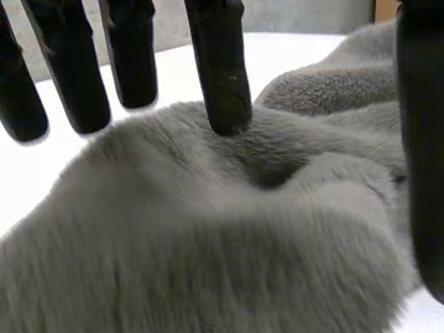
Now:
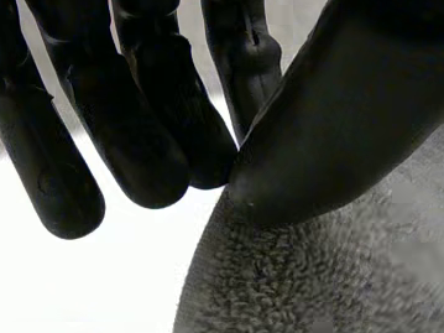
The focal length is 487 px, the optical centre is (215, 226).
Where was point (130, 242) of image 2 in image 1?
[2, 187]
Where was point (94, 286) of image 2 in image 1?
out of view
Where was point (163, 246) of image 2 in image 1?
[36, 190]
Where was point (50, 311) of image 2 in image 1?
out of view
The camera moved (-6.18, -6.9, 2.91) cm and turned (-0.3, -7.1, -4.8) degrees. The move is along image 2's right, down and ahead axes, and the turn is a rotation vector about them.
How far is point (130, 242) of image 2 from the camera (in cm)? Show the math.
In image 1: (2, 187)
Lens distortion: small
Corrected for the turn = (2, 187) rotated by (0.3, 7.1, 4.8) degrees = (74, 172)
Shift in y = 172 − 242 = -70 px
Pixels from centre = 172 − 226 = -54 px
Depth = (focal length × move down − pixels from centre × move ahead) / shift = (487 × (-6.9) − (-54) × 2.91) / (-70) = (-3360.3 − (-157.14)) / (-70) = -3203.16 / (-70) = 45.8 cm
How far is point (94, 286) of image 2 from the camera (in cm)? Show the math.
In image 1: out of view, so can't triangulate
Depth by eye ≈ 40.6 cm
